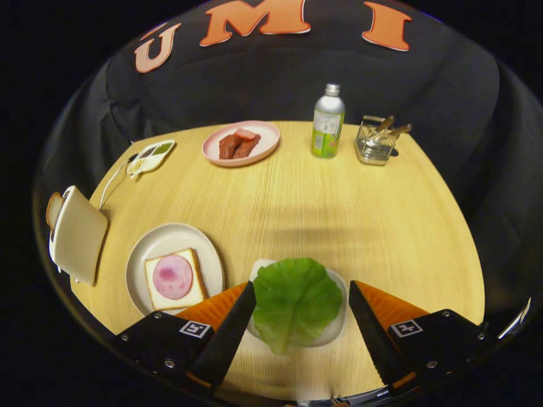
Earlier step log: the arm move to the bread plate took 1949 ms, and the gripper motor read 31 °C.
Give the depth of the pale wooden tabletop at pixel <287, 209> relative to the camera. Give it in centimeters. Leave out the unit.
31.4
What's the depth of pixel <307, 255> in this frame in centimeters? Leave out the unit.
25.4
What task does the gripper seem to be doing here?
It seems to be making a sandwich by picking up or placing a lettuce leaf.
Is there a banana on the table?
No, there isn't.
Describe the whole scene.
A gripper with orange and black fingers is over a light wooden table, near a green leaf on a pale plate. Around it are a slice of bread topped with a round pink slice, a pink plate of reddish-brown food, a bottle, a wire basket holding utensils and a white appliance. Dark fabric with large orange letters hangs behind the table.
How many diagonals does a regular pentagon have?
A regular pentagon has five diagonals.
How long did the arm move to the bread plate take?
1949 ms
